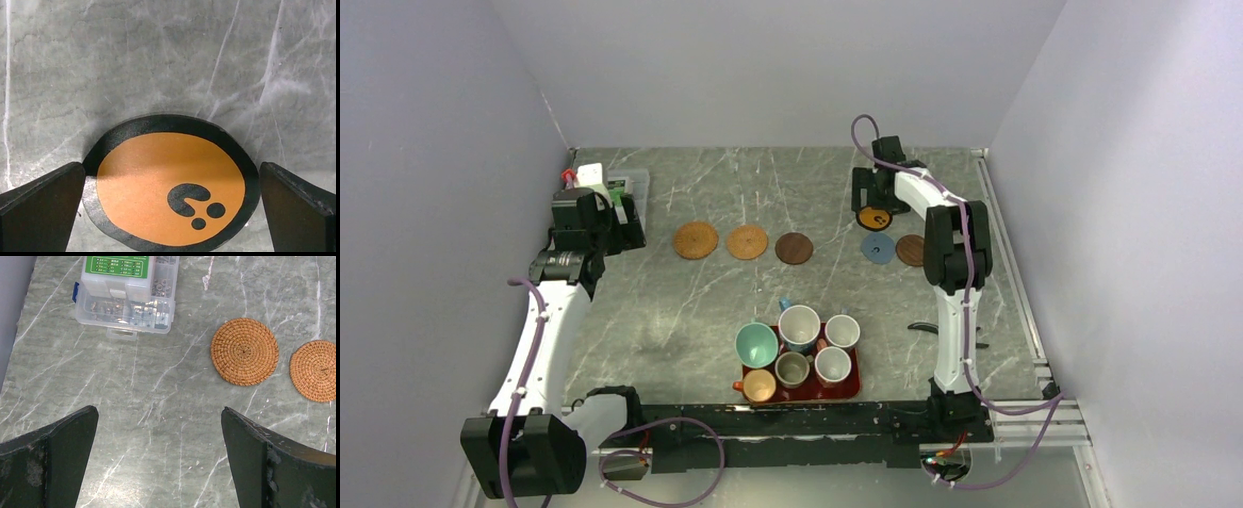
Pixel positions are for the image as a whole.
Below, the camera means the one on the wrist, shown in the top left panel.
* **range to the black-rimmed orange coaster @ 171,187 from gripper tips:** 14 millimetres
